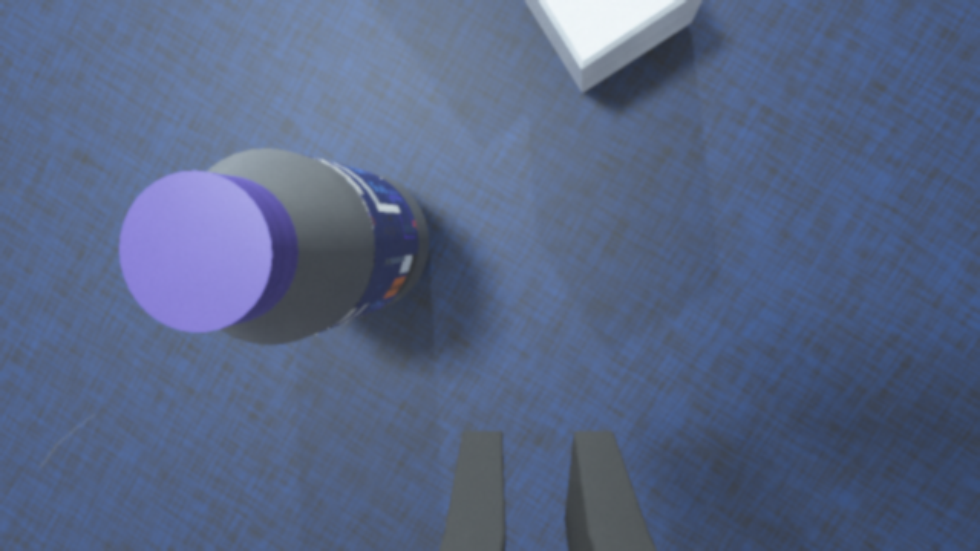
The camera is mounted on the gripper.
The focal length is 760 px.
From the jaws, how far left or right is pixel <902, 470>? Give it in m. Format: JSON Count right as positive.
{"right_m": 0.118}

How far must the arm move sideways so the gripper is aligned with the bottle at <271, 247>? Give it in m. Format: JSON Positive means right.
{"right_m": -0.046}

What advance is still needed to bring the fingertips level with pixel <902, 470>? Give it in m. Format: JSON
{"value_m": 0.077}

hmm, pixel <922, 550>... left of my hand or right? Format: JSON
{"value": "right"}

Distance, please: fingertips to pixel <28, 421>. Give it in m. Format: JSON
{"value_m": 0.223}

